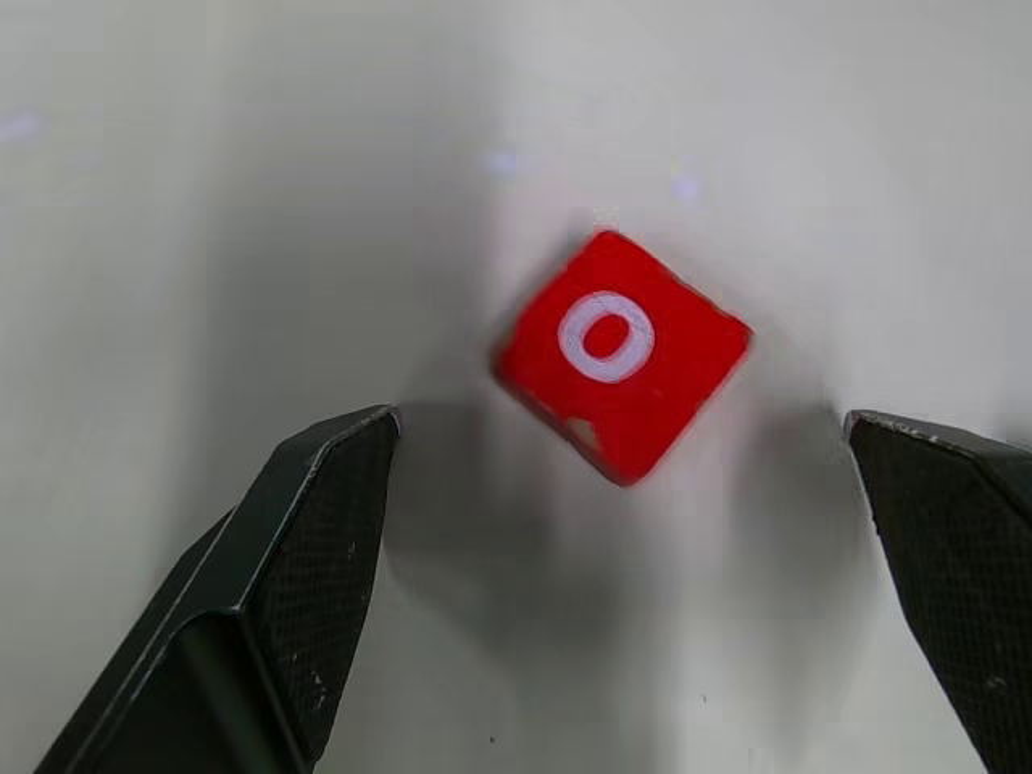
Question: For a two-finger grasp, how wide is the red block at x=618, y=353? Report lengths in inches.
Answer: 1.2 in

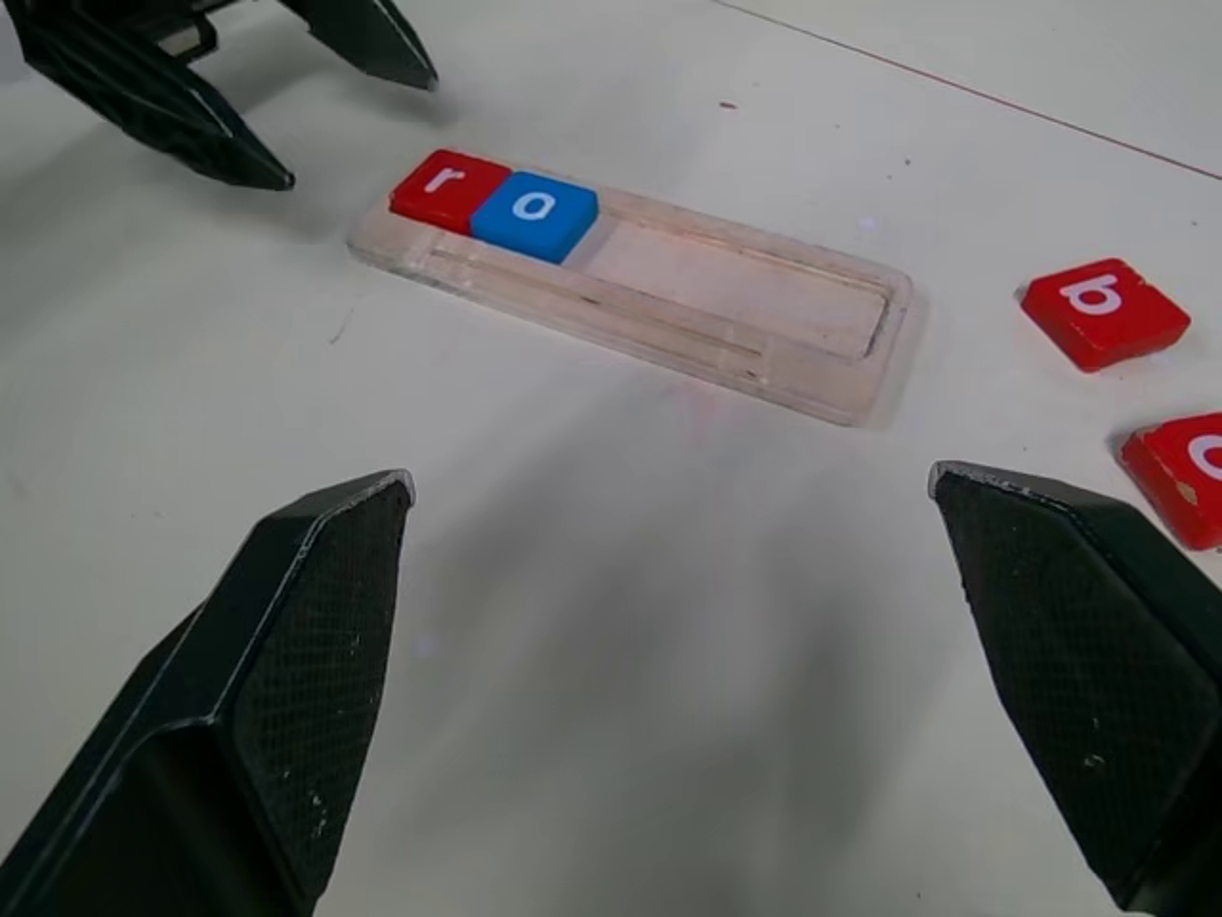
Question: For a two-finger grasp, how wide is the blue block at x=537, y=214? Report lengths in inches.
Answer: 1.3 in

